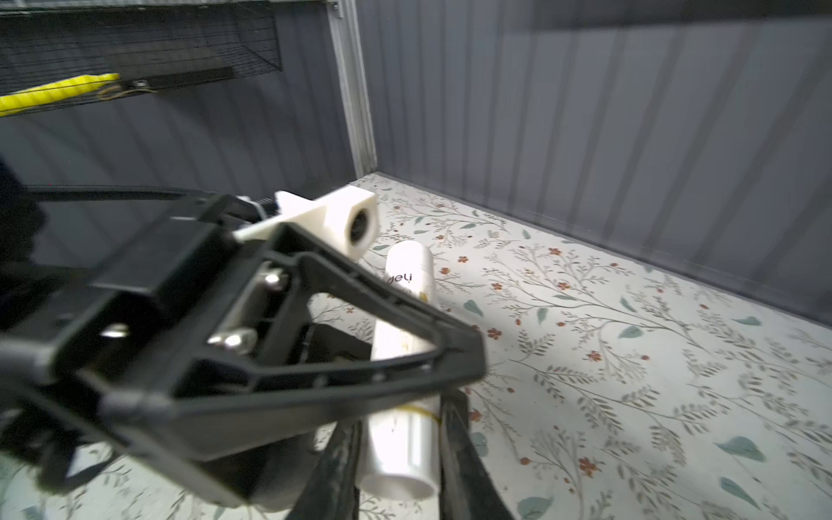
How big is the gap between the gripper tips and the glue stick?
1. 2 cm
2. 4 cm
1. 2 cm
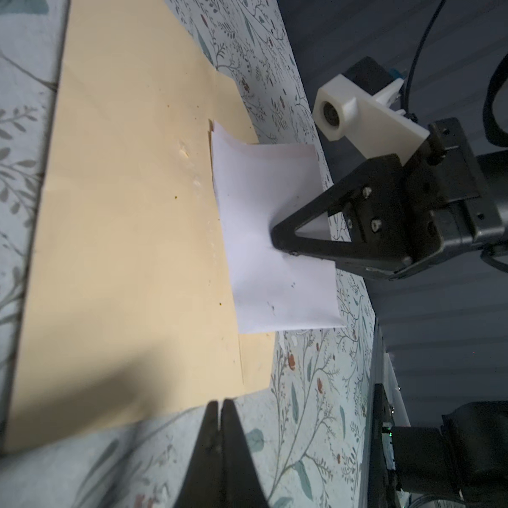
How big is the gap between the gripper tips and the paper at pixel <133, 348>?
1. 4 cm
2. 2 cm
1. 4 cm
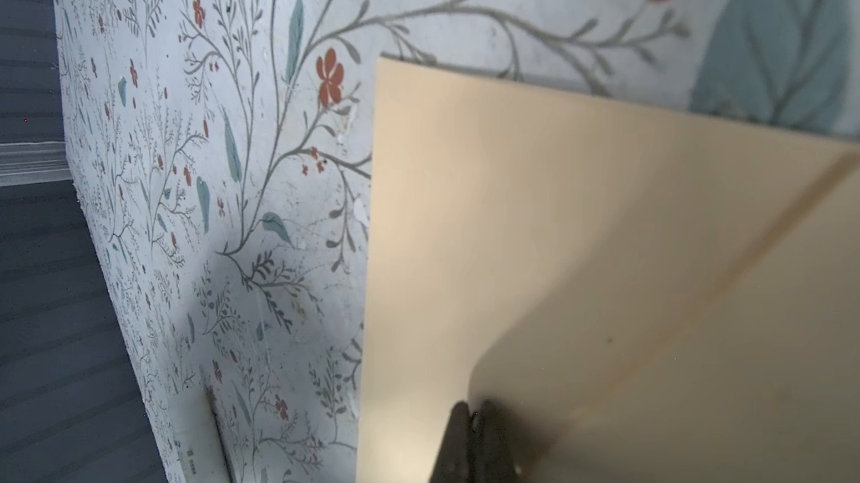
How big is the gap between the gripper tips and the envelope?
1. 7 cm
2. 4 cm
1. 7 cm
